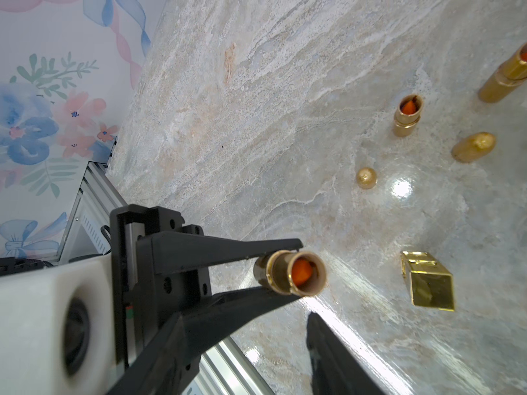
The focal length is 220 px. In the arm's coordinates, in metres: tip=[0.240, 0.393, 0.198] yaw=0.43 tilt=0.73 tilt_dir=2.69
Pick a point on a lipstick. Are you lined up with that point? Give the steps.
Lipstick: at (291, 275)
Spot straight below the gripper: (263, 312)
Gap right in the image ≈ 0.018 m
Gap up in the image ≈ 0.020 m
Image right, in the arm's axes = (cos(yaw), sin(yaw)) = (cos(0.43), sin(0.43)) = (0.909, 0.417)
Image up, in the arm's axes = (-sin(yaw), cos(yaw)) = (-0.417, 0.909)
Move = gap right × image right + gap up × image up = 0.018 × (0.909, 0.417) + 0.020 × (-0.417, 0.909) = (0.008, 0.026) m
New position = tip + move = (0.240, 0.393) + (0.008, 0.026) = (0.248, 0.419) m
Distance to move = √(0.008² + 0.026²) = 0.027 m
Lined up (within 0.02 m)? 0.027 ≥ 0.02, so no
